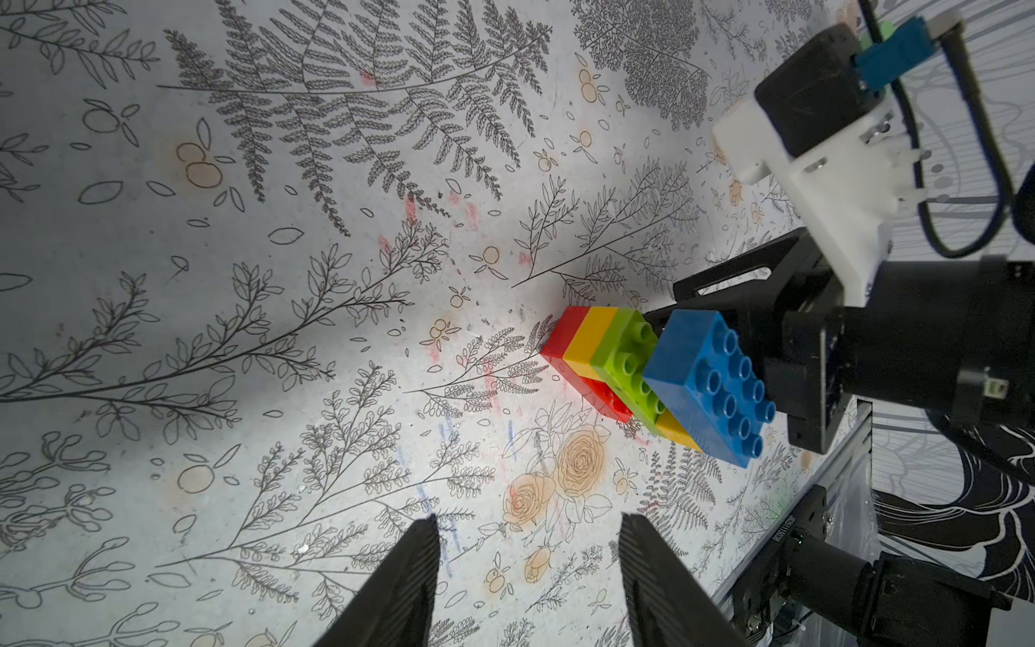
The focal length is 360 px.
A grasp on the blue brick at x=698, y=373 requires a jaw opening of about 3.4 centimeters.
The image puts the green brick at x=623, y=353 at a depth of 16.0 centimeters.
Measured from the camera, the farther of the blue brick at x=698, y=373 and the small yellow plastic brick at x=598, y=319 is the small yellow plastic brick.
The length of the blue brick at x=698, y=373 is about 6.1 centimeters.
